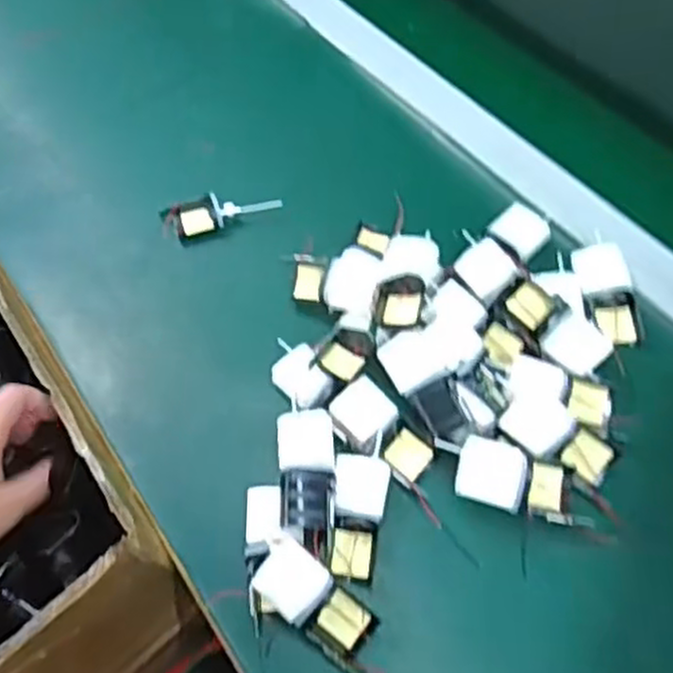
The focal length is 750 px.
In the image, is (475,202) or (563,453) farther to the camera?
(475,202)

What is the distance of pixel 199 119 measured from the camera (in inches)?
28.18

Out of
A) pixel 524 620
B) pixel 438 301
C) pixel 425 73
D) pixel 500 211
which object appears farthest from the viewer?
pixel 425 73

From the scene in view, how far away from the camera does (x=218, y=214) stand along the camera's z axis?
0.636 m

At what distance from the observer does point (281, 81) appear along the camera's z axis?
725 mm

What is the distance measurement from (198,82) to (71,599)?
1.661 feet

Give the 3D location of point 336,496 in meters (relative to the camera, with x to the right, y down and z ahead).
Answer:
(-0.002, 0.104, 0.520)

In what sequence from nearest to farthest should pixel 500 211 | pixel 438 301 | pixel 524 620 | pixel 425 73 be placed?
pixel 524 620 → pixel 438 301 → pixel 500 211 → pixel 425 73

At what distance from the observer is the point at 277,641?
490mm

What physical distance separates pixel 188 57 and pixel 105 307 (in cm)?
31.8

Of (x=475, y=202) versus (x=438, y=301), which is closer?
(x=438, y=301)

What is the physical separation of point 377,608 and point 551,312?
0.237 m

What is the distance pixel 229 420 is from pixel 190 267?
149 mm

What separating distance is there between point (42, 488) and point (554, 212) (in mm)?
458

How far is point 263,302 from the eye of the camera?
60.7 cm

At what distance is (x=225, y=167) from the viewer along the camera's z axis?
67.5 cm

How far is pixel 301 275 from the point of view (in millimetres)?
607

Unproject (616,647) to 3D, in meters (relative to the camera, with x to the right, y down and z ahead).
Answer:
(0.167, 0.184, 0.503)

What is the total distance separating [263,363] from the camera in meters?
0.576

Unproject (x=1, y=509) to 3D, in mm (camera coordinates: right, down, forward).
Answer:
(-222, 113, 498)

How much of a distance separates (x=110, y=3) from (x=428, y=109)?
15.80 inches

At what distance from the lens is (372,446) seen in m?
0.534

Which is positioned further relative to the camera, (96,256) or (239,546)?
(96,256)
